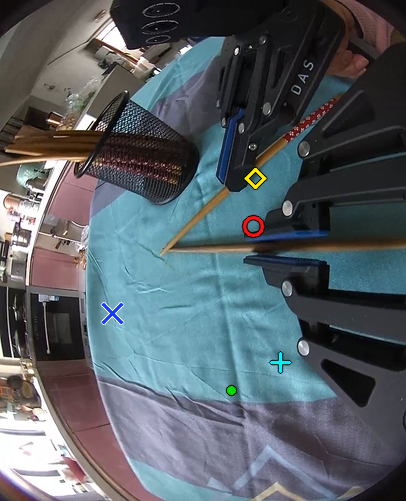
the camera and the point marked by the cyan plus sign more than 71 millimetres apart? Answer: Yes
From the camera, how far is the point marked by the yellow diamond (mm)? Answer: 134
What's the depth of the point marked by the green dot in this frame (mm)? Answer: 113
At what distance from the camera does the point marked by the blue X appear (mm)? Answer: 217
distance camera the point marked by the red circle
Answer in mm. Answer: 129
